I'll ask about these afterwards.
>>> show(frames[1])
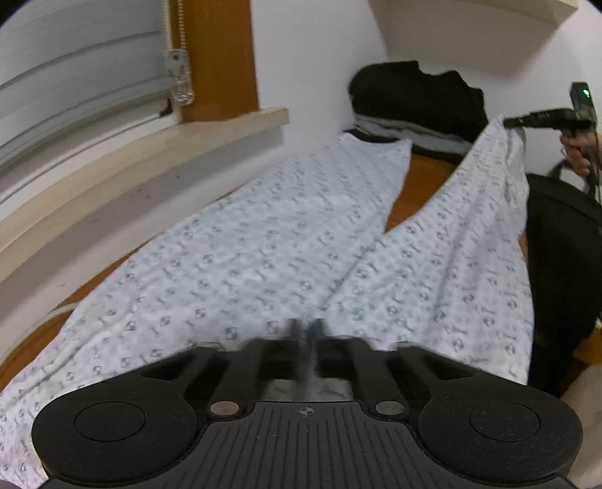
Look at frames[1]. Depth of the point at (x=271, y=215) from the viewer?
about 34 cm
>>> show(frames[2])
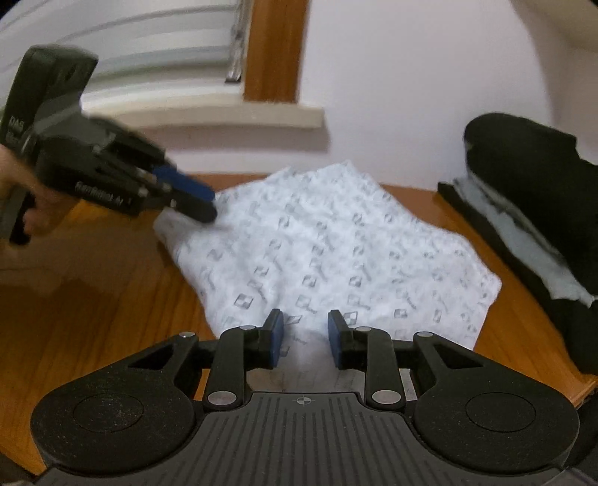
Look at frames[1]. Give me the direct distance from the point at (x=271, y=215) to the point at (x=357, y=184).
about 15 cm
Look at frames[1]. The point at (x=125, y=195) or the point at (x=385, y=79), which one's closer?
the point at (x=125, y=195)
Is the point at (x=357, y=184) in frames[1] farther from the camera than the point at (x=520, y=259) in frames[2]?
yep
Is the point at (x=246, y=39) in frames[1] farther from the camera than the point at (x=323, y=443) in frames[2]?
yep
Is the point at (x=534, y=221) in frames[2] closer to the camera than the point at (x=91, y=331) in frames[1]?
nope
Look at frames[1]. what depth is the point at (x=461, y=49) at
about 56 cm
